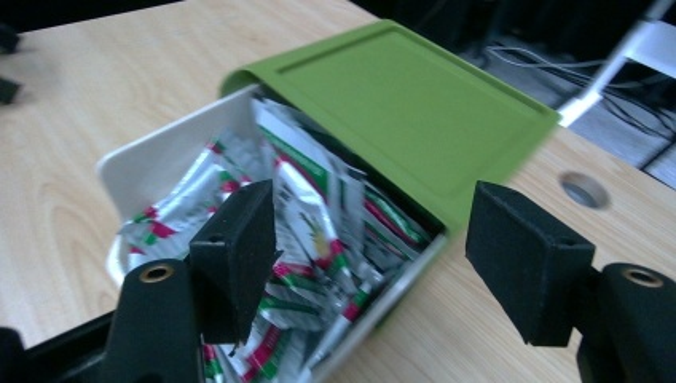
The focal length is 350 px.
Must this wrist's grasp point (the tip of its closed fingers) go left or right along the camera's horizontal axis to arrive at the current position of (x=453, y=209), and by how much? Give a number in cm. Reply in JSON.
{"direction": "right", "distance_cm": 3.9}

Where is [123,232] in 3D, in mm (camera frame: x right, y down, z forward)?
(-112, 21, 181)

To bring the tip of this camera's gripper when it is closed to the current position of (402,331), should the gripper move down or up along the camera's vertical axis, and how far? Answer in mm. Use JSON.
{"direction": "down", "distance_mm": 86}

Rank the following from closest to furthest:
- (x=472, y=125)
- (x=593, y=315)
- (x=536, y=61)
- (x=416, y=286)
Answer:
(x=593, y=315) → (x=472, y=125) → (x=416, y=286) → (x=536, y=61)

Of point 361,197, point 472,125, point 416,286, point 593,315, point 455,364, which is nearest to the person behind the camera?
point 593,315

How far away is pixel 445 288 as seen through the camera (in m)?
0.260

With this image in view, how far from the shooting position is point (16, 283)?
0.735ft

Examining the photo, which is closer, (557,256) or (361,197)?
(557,256)

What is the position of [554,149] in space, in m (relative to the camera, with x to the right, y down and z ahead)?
(0.243, -0.048, 0.385)

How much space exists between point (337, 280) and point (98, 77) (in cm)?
36.2

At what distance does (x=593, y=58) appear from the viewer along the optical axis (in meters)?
1.718

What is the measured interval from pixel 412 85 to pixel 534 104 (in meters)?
0.073

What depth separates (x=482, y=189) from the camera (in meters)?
0.094

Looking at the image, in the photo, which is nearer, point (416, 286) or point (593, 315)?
point (593, 315)

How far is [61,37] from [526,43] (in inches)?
84.88

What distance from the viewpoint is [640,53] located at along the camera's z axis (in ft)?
4.525

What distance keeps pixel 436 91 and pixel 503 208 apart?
134 mm

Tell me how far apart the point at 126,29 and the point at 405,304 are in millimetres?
461

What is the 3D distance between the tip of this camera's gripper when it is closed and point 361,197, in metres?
0.052

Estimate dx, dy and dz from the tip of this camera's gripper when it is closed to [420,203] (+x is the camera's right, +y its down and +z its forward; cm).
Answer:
(2.5, -0.4, 3.0)

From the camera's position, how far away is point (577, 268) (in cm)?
6.8

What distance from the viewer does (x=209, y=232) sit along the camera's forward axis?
2.85 inches

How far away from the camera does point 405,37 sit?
241 millimetres

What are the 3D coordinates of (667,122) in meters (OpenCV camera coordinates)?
(1.507, -0.321, 1.568)

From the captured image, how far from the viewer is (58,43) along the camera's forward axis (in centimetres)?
39.3

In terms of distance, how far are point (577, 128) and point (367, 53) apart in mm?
1602
